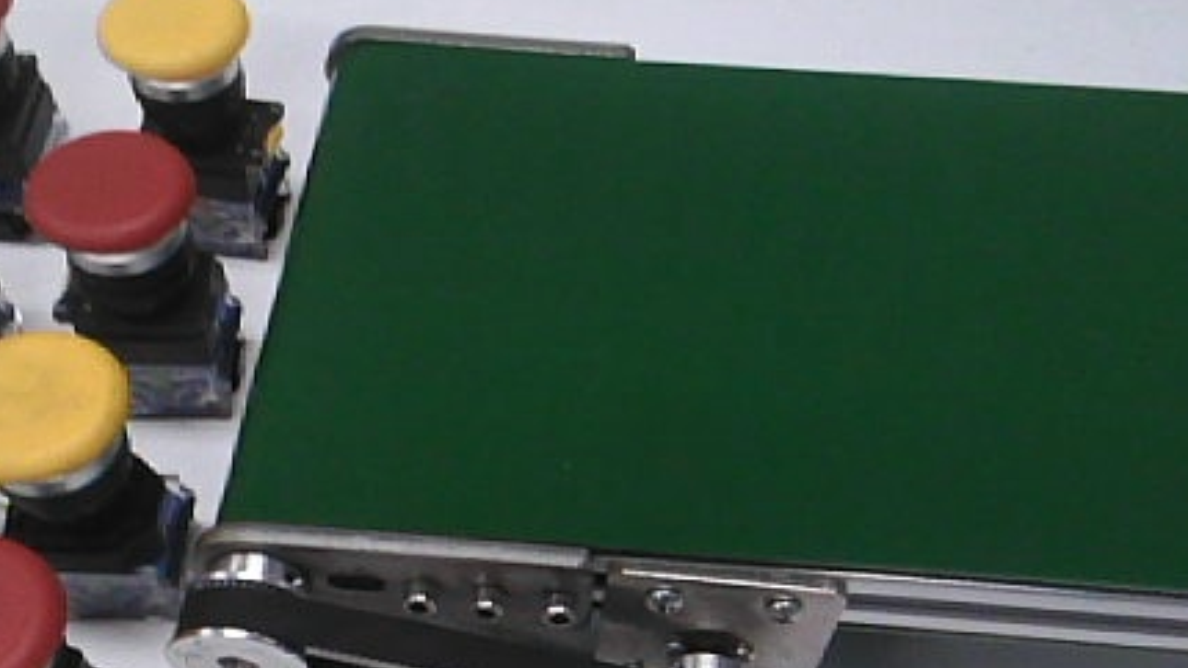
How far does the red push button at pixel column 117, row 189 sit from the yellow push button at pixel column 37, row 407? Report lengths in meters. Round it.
0.06 meters
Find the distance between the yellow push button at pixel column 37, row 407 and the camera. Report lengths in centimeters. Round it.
28 centimeters
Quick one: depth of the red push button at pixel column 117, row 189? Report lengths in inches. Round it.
12 inches
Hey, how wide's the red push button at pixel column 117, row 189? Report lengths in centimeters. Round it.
4 centimeters
